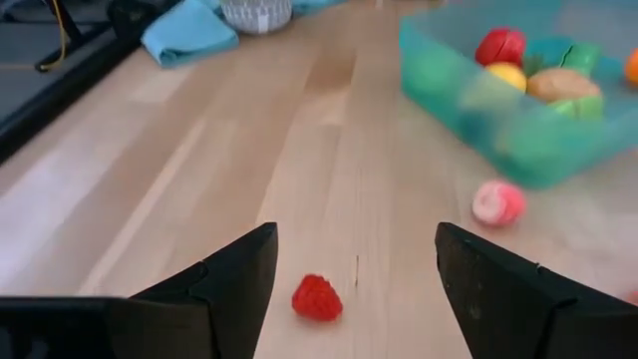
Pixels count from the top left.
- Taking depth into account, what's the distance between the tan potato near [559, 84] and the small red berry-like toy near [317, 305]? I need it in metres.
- Approx. 0.265 m
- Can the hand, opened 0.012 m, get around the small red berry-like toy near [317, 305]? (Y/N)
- N
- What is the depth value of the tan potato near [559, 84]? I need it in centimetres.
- Approx. 26.5 cm
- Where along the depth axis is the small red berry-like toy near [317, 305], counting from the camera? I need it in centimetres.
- Approx. 17.1 cm
